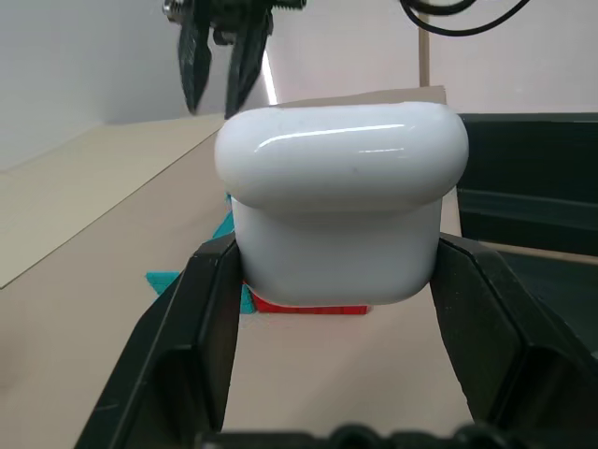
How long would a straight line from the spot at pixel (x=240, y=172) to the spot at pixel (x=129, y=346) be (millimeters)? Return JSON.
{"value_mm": 36}
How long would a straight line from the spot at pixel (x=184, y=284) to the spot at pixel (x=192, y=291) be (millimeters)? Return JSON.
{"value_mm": 3}
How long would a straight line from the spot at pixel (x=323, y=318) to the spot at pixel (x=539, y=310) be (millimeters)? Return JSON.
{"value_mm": 168}
